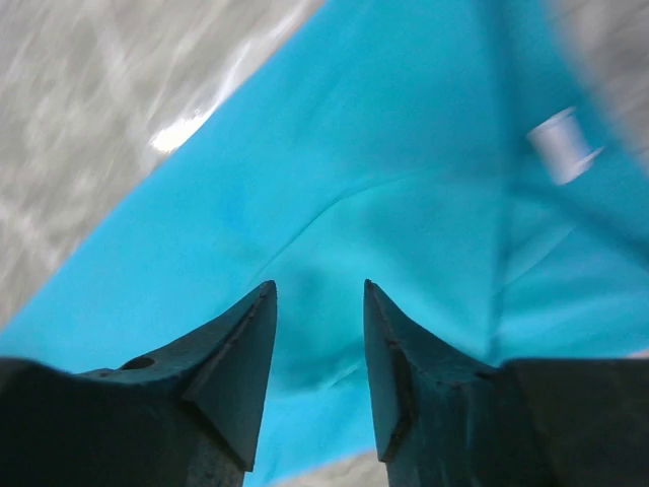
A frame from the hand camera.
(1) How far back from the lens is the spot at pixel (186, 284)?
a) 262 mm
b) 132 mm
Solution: a) 262 mm
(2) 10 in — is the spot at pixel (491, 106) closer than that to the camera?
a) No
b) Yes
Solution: b) Yes
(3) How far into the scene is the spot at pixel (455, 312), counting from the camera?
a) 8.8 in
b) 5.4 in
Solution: a) 8.8 in
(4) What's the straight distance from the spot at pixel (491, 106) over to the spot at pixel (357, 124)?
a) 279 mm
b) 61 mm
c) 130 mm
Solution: b) 61 mm
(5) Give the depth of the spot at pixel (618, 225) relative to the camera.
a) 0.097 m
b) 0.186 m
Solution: b) 0.186 m
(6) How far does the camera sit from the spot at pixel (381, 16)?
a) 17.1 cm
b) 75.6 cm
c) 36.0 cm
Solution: a) 17.1 cm
